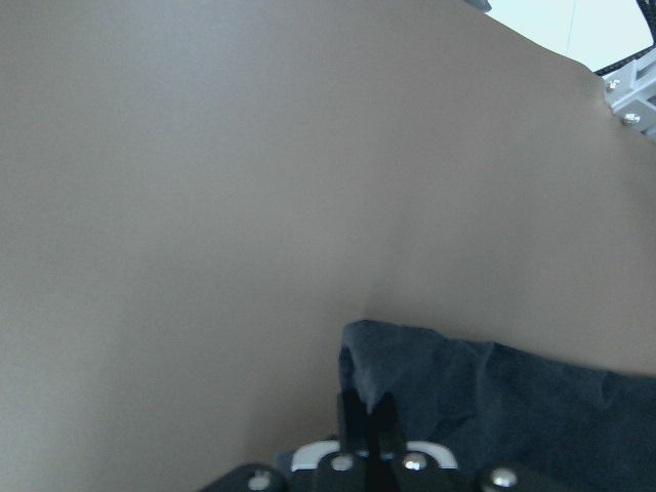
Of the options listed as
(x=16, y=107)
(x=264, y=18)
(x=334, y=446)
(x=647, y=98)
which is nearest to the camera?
(x=334, y=446)

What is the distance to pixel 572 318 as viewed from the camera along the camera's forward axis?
273mm

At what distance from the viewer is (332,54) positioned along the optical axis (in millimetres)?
276

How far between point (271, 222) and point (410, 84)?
0.126 meters

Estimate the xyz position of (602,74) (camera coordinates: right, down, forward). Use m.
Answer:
(0.202, -0.129, 0.351)

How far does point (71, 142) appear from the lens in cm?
21.9

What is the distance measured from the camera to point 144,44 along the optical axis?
0.246 meters

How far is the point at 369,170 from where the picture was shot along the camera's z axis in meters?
0.261

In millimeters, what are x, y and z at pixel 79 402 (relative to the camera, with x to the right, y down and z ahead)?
(-96, 59, 184)

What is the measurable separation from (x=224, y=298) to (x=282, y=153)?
0.083m

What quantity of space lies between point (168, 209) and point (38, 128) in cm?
6.8

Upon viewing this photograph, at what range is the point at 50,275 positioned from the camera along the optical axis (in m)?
0.197

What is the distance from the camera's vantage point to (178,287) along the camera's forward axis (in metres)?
0.211

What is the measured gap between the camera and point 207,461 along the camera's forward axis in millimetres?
190

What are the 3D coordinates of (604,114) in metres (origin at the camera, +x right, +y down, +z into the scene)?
(0.191, -0.093, 0.329)

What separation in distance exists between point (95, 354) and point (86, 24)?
0.545ft

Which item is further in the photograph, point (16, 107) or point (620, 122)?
point (620, 122)

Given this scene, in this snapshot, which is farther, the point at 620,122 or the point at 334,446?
the point at 620,122

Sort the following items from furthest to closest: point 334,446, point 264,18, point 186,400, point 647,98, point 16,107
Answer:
point 647,98, point 264,18, point 16,107, point 186,400, point 334,446

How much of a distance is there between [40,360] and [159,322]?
4.6 cm

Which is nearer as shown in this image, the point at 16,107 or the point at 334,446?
the point at 334,446

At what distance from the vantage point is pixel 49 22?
23.5 cm

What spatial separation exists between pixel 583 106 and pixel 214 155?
0.827ft
